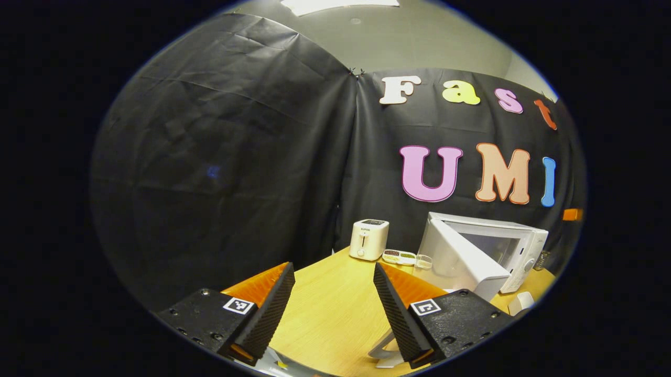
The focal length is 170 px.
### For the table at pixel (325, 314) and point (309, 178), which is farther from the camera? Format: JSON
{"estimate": "point (309, 178)"}

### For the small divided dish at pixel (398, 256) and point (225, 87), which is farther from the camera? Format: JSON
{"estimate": "small divided dish at pixel (398, 256)"}

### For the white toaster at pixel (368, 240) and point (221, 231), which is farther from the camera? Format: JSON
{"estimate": "white toaster at pixel (368, 240)"}

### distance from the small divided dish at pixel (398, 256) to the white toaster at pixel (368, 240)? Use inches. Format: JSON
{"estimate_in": 7.2}

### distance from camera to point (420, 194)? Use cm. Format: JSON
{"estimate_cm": 69.8}

